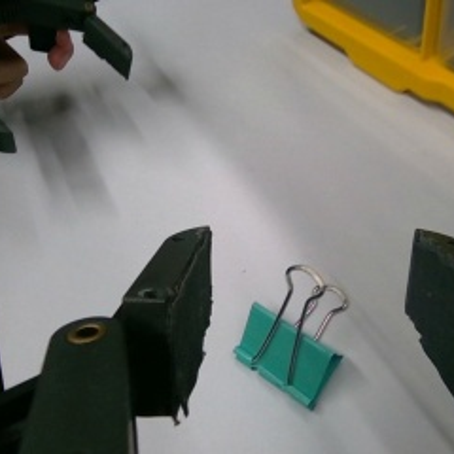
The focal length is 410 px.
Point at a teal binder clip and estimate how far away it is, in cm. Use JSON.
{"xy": [286, 354], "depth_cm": 17.2}
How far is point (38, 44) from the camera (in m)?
0.284
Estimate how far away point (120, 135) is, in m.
0.308
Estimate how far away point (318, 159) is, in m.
0.255
